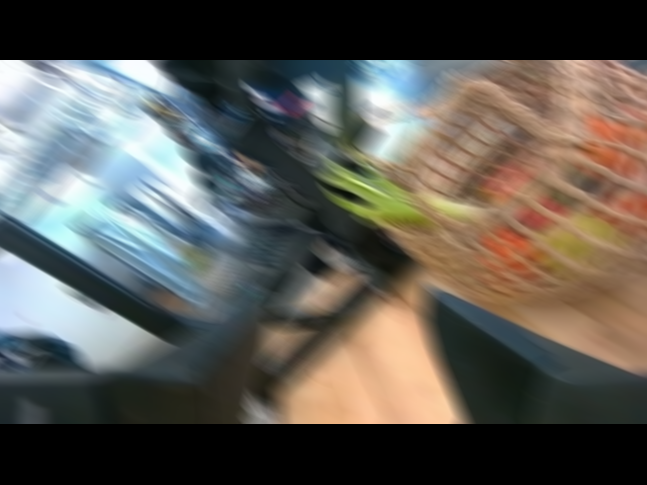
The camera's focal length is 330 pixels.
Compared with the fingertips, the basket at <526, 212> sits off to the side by 17.2 centimetres to the right.
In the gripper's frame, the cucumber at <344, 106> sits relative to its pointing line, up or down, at 7.1 centimetres up.
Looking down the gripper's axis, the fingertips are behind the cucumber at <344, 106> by 26.7 centimetres.
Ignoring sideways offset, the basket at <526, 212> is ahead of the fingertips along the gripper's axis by 18.5 centimetres.
